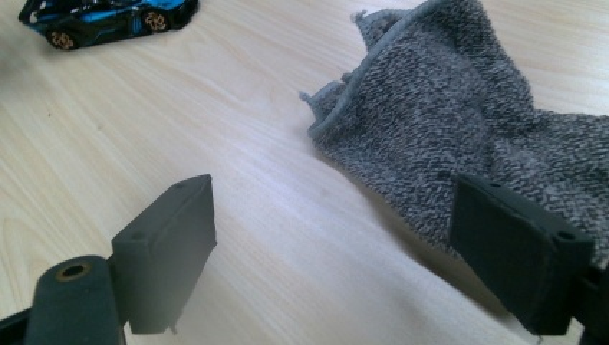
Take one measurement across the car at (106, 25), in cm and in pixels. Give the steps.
Physical size ≈ 13.4 cm
Edge pixels: (26, 25), (186, 25)
Size in the image = 186 − 26 = 160 px
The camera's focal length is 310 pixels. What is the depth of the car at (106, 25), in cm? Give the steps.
Distance from the camera = focal length × physical size ÷ size in the image = 310 × 13.4 ÷ 160 = 26.0 cm
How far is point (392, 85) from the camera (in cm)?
15.4
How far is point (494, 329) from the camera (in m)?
0.133
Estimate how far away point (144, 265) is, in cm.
6.4
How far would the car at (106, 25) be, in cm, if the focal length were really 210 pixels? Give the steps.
Distance from the camera = focal length × physical size ÷ size in the image = 210 × 13.4 ÷ 160 = 17.6 cm
